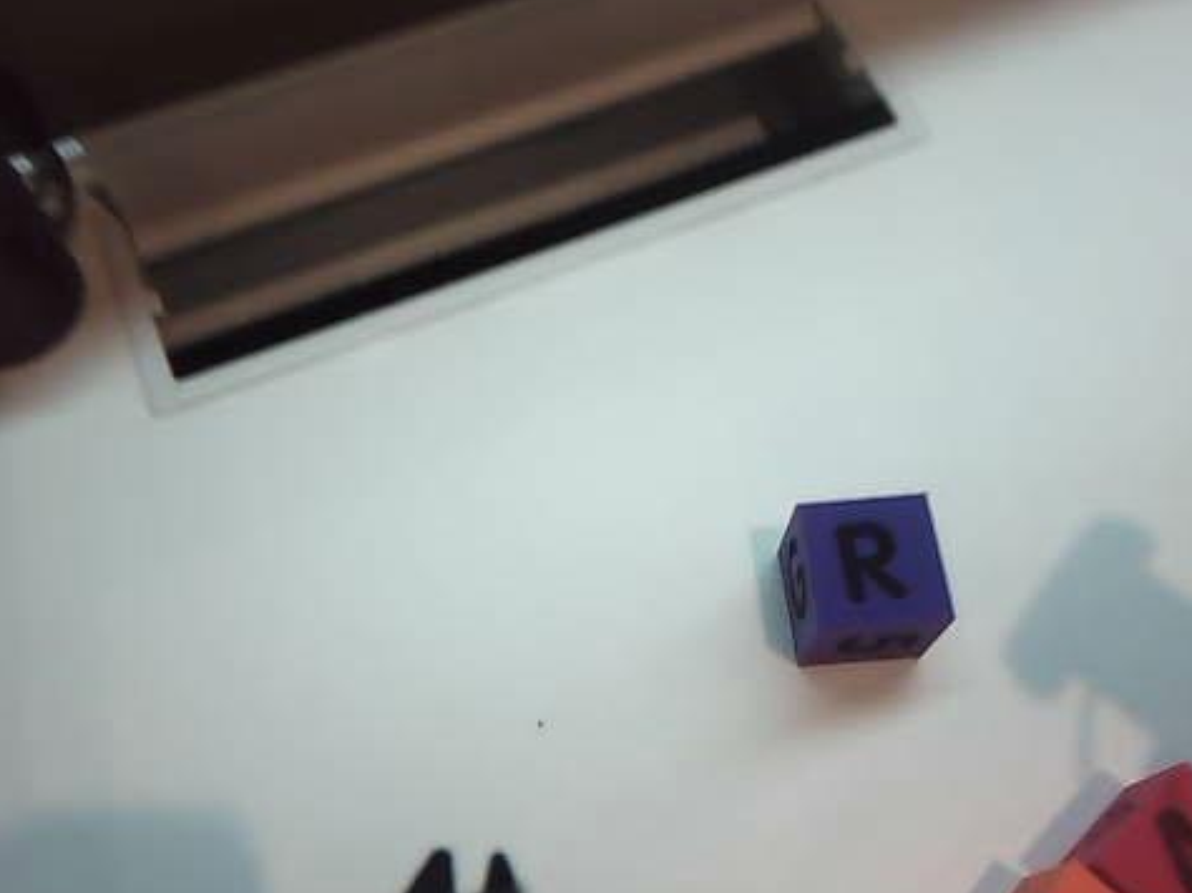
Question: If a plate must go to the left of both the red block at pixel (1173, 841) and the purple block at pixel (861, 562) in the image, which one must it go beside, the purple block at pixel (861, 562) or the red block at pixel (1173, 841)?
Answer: the purple block

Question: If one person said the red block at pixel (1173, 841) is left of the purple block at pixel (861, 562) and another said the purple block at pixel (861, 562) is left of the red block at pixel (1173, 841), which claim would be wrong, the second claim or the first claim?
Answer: the first claim

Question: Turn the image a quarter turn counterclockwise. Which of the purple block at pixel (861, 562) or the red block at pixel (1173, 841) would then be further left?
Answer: the purple block

